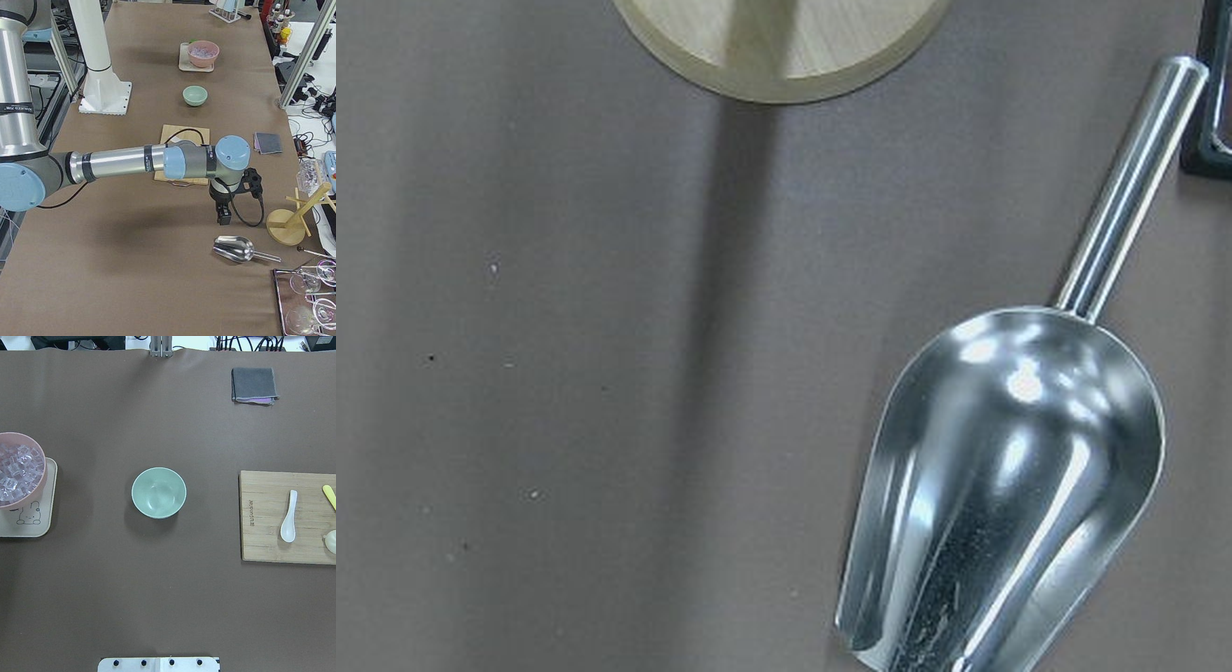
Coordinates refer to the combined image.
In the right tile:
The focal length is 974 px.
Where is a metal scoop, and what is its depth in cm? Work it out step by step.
Position in the image: (999, 519)
Opposite edges: (967, 321), (1165, 448)
Size in the image = √((1165 − 967)² + (448 − 321)²) = 235 px
Actual size ≈ 8.4 cm
Distance from the camera = focal length × actual size / size in the image = 974 × 8.4 / 235 = 34.8 cm
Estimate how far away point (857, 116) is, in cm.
39.0
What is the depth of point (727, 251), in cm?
38.9
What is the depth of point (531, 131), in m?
0.392
